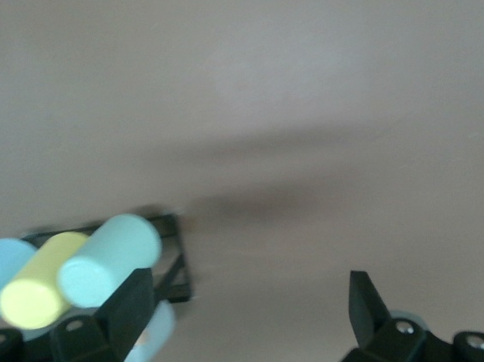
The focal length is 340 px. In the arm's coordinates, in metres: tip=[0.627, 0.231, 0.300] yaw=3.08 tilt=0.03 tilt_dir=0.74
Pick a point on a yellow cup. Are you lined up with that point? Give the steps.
Yellow cup: at (31, 301)
Going straight down, the gripper lands at: (271, 169)
Offset right in the picture ≈ -0.229 m
Offset up in the picture ≈ -0.098 m
Picture right, in the arm's axes = (cos(yaw), sin(yaw)) = (cos(3.08), sin(3.08)) = (-0.998, 0.062)
Picture up, in the arm's axes = (-sin(yaw), cos(yaw)) = (-0.062, -0.998)
Move = offset right · picture right + offset up · picture up = -0.229 · (-0.998, 0.062) + (-0.098) · (-0.062, -0.998) = (0.235, 0.084) m
New position = tip + move = (0.627, 0.231) + (0.235, 0.084) = (0.862, 0.315) m
Length of the move = √(0.235² + 0.084²) = 0.250 m
Lined up (within 0.02 m)? 0.250 ≥ 0.02, so no
